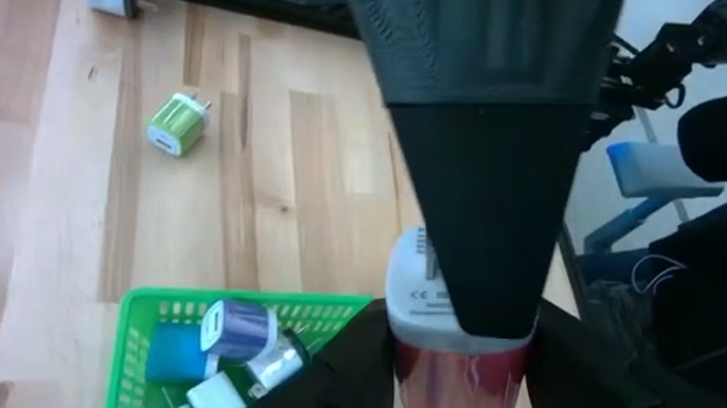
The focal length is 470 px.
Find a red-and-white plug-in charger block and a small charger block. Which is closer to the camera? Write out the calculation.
Red-and-white plug-in charger block: pixel (459, 368), depth ≈ 8.3 cm
Small charger block: pixel (179, 364), depth ≈ 27.0 cm
Comparison: 8.3 < 27.0
Closer: red-and-white plug-in charger block
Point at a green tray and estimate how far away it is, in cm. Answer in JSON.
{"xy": [315, 315], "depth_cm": 31.4}
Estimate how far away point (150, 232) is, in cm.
32.4
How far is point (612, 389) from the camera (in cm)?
6.5
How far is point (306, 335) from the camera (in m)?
0.330
